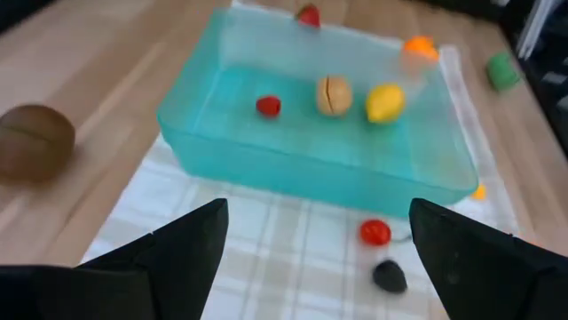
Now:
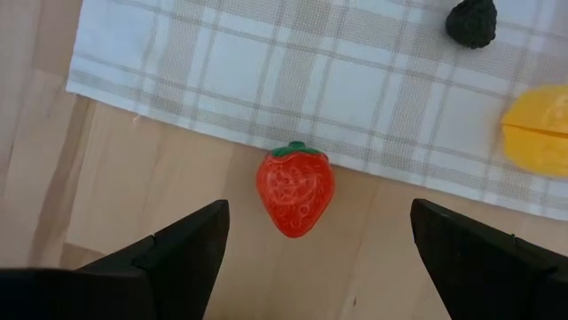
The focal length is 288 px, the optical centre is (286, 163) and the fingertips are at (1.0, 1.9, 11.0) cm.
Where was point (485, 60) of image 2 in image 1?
[406, 303]
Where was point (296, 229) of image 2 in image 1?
out of view
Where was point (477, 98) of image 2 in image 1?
out of view
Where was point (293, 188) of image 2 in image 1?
out of view
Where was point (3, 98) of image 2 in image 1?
out of view
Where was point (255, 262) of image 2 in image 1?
out of view
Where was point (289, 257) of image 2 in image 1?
out of view
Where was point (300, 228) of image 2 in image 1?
out of view
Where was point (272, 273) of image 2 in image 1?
out of view
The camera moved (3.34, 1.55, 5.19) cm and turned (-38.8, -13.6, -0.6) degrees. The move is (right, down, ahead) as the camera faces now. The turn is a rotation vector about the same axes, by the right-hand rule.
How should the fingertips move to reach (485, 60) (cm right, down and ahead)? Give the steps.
Match in image 1: (406, 303)
Lens distortion: too large to triangulate
Depth ≈ 17.1 cm
Right of the camera ≈ 12.0 cm
Down from the camera ≈ -6.2 cm
From the fingertips = (right, down, depth) − fingertips = (12.0, -6.2, 17.1) − (1.0, 1.9, 11.0) = (11.0, -8.1, 6.1) cm
Between the fingers? no
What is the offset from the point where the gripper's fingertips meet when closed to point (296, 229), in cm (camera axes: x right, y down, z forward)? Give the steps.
Match in image 1: out of view, so can't triangulate
Depth ≈ 14.7 cm
Right of the camera = (x − centre x) × depth ÷ focal length = (296 − 286) × 14.7 ÷ 288 = 0.5 cm
Down from the camera = (y − centre y) × depth ÷ focal length = (229 − 163) × 14.7 ÷ 288 = 3.4 cm
From the fingertips = (right, down, depth) − fingertips = (0.5, 3.4, 14.7) − (1.0, 1.9, 11.0) = (-0.5, 1.5, 3.7) cm
Between the fingers? no
